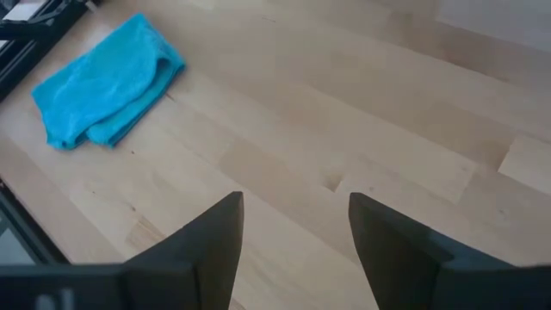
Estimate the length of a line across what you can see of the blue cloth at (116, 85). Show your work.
Actual size ≈ 22.9 cm
Edges: (47, 136), (171, 46)
Size in pixels = sqrt((171 - 47)^2 + (136 - 46)^2) = 153 px
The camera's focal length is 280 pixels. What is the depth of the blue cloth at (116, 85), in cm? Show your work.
Depth = focal length * actual size / size in pixels = 280 * 22.9 / 153 = 41.9 cm
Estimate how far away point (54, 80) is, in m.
0.454
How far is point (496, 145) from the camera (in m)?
0.261
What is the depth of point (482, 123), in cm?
27.1
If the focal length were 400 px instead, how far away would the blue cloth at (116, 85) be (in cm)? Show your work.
Depth = focal length * actual size / size in pixels = 400 * 22.9 / 153 = 59.9 cm
